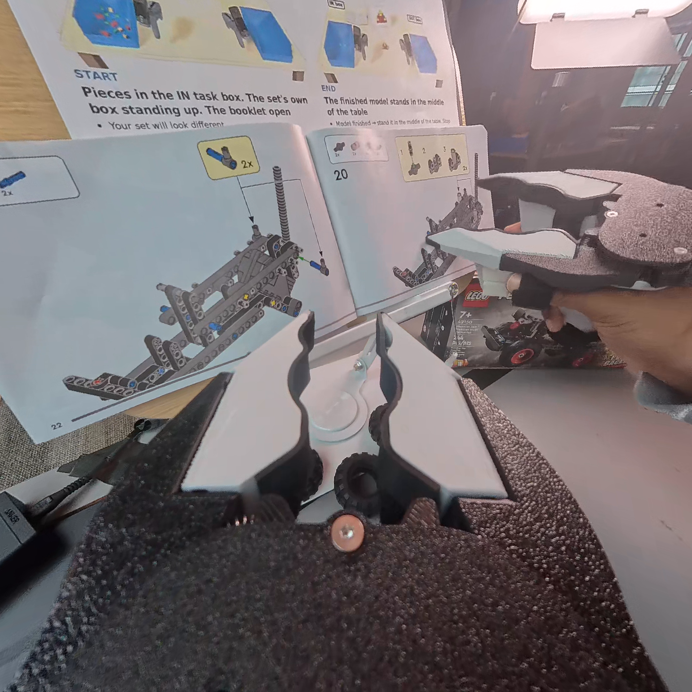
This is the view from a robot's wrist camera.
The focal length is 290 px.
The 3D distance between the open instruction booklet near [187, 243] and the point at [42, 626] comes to 11.6 inches.
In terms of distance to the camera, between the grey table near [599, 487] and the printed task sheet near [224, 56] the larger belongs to the grey table.
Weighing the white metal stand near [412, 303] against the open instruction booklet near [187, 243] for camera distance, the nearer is the open instruction booklet.
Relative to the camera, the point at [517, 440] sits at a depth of 2.9 inches.
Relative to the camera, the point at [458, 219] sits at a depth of 10.6 inches.
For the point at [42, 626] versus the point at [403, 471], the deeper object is the point at [42, 626].
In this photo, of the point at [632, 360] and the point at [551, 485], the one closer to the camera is the point at [551, 485].
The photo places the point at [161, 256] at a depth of 6.0 inches.
